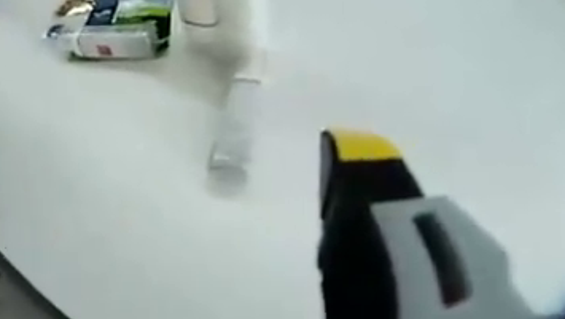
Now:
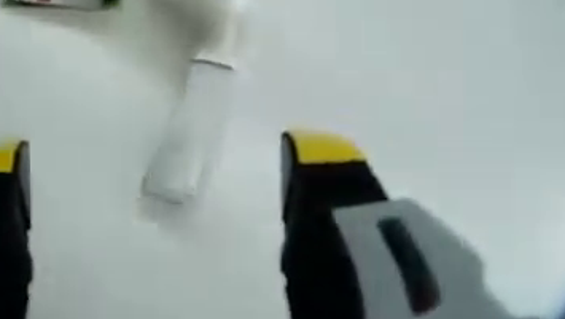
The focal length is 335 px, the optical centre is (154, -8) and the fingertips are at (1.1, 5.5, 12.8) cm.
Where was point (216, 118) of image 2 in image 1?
[252, 133]
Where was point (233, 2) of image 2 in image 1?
[257, 43]
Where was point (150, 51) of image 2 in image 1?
[194, 86]
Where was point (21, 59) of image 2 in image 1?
[95, 99]
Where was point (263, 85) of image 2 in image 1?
[285, 102]
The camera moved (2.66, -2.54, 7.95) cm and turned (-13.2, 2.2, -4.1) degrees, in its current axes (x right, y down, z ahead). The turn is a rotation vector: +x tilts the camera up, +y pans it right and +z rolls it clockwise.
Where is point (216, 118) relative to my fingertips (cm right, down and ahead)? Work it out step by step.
Match in image 1: (252, 133)
Lens distortion: too large to triangulate
Depth by eye ≈ 16.2 cm
Right of the camera ≈ 3.2 cm
Down from the camera ≈ 6.4 cm
Offset = (right, down, depth) - fingertips = (3.2, 6.4, 16.2) - (1.1, 5.5, 12.8) = (2.1, 0.9, 3.4) cm
Would the fingertips close on that exact spot? no
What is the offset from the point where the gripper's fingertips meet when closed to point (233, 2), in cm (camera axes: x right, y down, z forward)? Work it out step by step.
Match in image 1: (257, 43)
Lens distortion: too large to triangulate
Depth by eye ≈ 21.3 cm
Right of the camera = (x - centre x) * depth / focal length = (233 - 154) * 21.3 / 335 = 5.0 cm
Down from the camera = (y - centre y) * depth / focal length = (2 - (-8)) * 21.3 / 335 = 0.6 cm
Offset = (right, down, depth) - fingertips = (5.0, 0.6, 21.3) - (1.1, 5.5, 12.8) = (3.9, -4.9, 8.5) cm
Would the fingertips close on that exact spot? no
